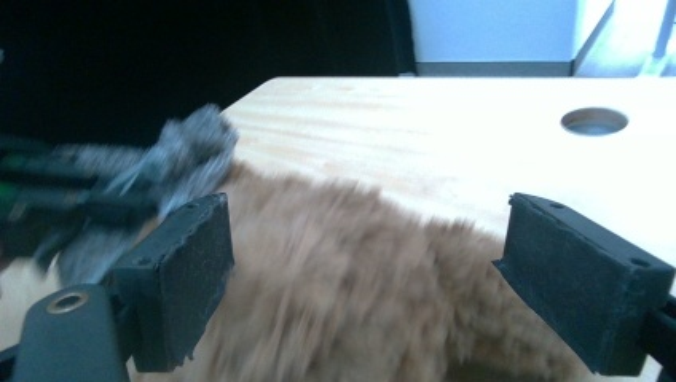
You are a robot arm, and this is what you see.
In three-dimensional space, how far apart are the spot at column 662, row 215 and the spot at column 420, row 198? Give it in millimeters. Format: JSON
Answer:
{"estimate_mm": 160}
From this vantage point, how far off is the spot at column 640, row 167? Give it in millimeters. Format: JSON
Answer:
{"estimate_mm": 258}
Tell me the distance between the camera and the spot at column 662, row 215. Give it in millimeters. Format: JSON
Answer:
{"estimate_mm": 223}
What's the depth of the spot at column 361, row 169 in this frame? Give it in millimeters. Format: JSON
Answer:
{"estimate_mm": 365}
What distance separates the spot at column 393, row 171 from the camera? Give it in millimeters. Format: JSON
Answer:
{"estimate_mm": 347}
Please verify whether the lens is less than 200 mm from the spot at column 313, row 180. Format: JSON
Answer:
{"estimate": false}
